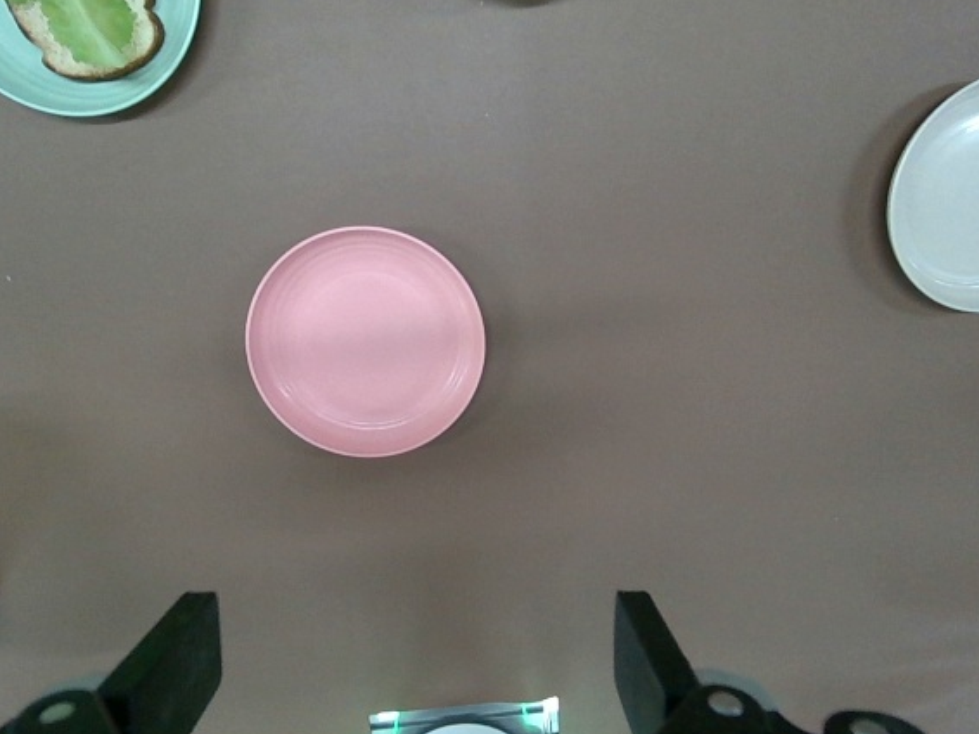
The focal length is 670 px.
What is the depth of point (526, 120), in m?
0.541
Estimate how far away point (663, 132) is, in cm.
54.7
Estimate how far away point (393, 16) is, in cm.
51.7
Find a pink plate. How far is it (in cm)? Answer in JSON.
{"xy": [365, 343], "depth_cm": 58.3}
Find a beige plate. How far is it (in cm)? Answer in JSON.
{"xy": [959, 189], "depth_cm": 56.2}
